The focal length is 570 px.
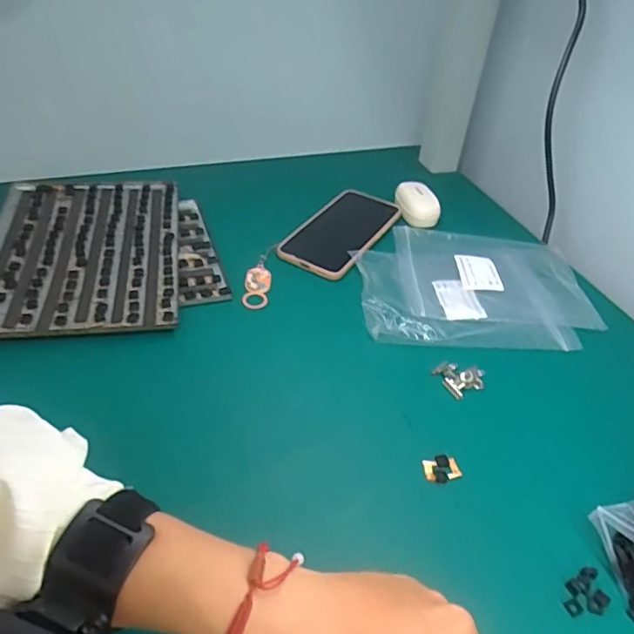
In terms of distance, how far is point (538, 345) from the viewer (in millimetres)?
512

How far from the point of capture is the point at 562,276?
1.948 feet

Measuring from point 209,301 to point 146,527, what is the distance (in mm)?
283

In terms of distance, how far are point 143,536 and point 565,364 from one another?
0.40 metres

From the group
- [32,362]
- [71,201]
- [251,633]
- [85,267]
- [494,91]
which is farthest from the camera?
[494,91]

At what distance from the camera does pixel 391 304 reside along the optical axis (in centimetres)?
53.1

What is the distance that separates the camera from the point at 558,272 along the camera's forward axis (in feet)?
1.97

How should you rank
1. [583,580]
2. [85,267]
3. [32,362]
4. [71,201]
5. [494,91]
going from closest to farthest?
[583,580], [32,362], [85,267], [71,201], [494,91]

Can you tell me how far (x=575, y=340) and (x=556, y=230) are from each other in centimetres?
19.5

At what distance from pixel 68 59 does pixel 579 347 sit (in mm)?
520

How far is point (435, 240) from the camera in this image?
62.6 centimetres

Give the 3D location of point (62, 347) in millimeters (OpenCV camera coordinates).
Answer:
(-210, 25, 467)

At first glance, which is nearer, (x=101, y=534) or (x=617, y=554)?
(x=101, y=534)

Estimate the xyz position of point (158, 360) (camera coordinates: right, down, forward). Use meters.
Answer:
(-0.135, 0.037, 0.481)

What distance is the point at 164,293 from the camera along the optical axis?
0.50 m

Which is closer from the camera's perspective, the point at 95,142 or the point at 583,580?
the point at 583,580

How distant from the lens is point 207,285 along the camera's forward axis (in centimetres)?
53.0

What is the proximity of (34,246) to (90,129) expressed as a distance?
0.529 feet

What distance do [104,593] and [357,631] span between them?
0.11 metres

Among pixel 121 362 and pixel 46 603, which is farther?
pixel 121 362

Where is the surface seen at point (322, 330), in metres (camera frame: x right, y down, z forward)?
(0.005, 0.012, 0.519)

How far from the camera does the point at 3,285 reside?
0.50 meters

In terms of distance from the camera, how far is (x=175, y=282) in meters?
0.52
